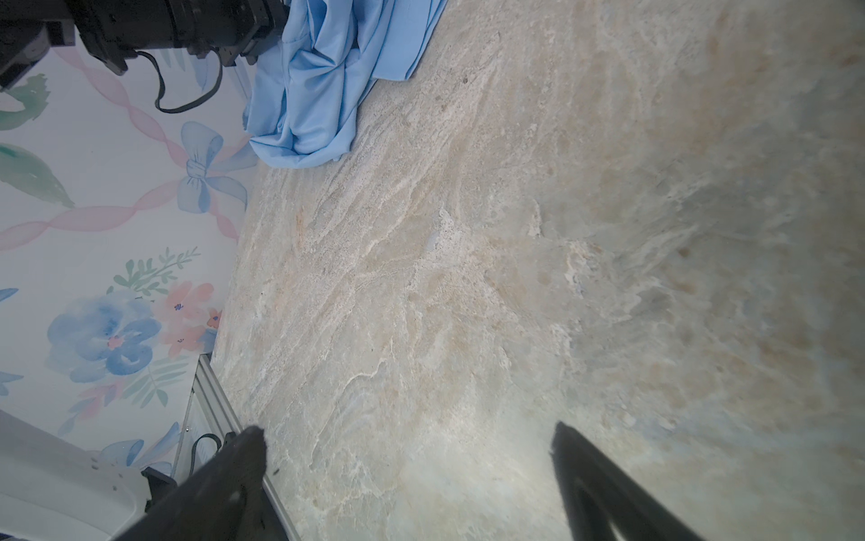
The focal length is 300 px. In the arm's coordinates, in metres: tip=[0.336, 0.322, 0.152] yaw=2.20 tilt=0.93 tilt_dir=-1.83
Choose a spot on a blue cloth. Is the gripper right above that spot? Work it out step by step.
Blue cloth: pixel (347, 43)
Where the gripper would land: (542, 388)
Gap right in the picture ≈ -0.149 m
Gap up in the picture ≈ 0.307 m
Picture right, in the arm's axes = (cos(yaw), sin(yaw)) = (cos(2.20), sin(2.20)) = (-0.589, 0.808)
Picture up, in the arm's axes = (-sin(yaw), cos(yaw)) = (-0.808, -0.589)
Move = gap right * picture right + gap up * picture up = -0.149 * (-0.589, 0.808) + 0.307 * (-0.808, -0.589) = (-0.160, -0.301) m
Goal = tip + move = (0.336, 0.322) + (-0.160, -0.301) = (0.176, 0.021) m
Length of the move = sqrt((-0.160)^2 + (-0.301)^2) = 0.341 m
Lined up (within 0.02 m)? 0.341 >= 0.02, so no
